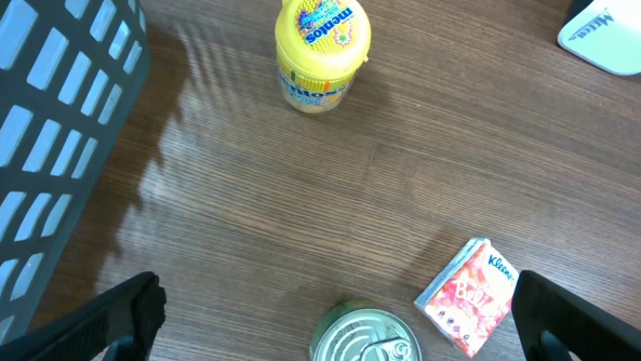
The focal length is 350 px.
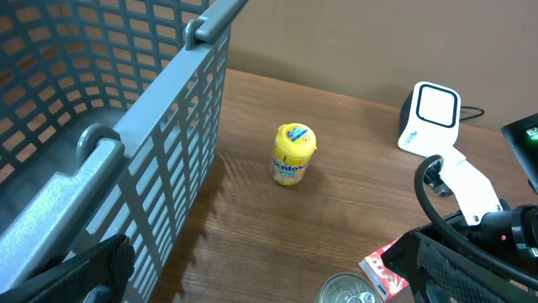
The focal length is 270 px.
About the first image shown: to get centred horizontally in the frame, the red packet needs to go left.
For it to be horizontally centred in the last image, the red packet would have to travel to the left.
